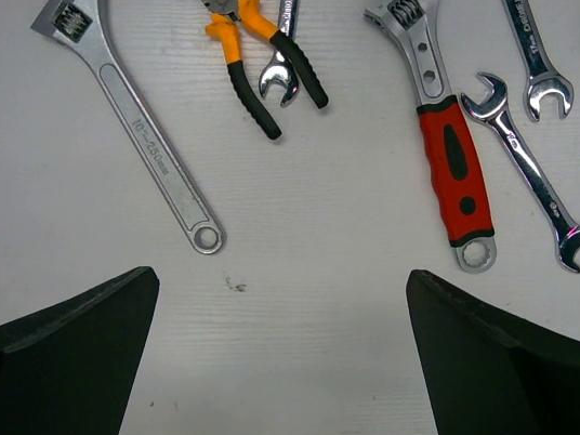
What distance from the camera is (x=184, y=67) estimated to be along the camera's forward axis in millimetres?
312

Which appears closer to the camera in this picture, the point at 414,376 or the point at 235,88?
the point at 235,88

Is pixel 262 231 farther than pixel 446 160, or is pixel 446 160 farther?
pixel 262 231

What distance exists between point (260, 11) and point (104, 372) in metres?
0.273

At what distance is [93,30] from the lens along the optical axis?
30.2 centimetres

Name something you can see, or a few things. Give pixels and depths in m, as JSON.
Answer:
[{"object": "long silver adjustable wrench", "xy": [129, 126], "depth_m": 0.313}, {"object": "red-handled adjustable wrench", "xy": [442, 126], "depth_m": 0.298}]

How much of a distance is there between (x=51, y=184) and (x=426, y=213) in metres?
0.288

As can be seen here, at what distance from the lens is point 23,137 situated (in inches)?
12.69

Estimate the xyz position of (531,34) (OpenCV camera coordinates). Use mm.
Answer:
(172, -130, 298)

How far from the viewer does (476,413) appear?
0.300ft

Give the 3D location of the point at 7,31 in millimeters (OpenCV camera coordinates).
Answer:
(-207, -136, 313)

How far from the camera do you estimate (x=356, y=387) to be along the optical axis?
33.9 centimetres

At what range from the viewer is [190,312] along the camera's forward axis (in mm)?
336

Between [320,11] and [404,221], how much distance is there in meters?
0.164

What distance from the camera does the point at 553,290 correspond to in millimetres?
324

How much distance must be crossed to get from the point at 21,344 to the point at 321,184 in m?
0.256

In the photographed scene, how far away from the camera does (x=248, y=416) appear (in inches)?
13.61

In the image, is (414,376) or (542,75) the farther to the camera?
(414,376)
